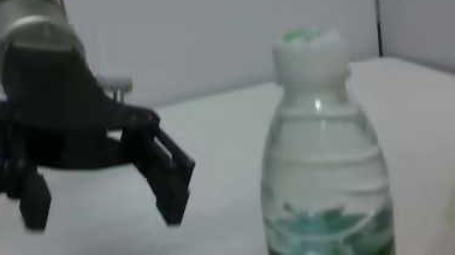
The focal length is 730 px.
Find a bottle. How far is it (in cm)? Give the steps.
Position in the image: (329, 229)
Edge pixels: (264, 226), (392, 215)
Size in pixels = sqrt((392 - 264)**2 + (226 - 215)**2) = 128 px
True size ~ 5.7 cm
Distance from the camera = focal length * true size / size in pixels = 730 * 5.7 / 128 = 32.5 cm
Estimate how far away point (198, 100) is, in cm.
90.2
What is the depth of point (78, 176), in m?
0.710
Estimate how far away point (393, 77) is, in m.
0.864
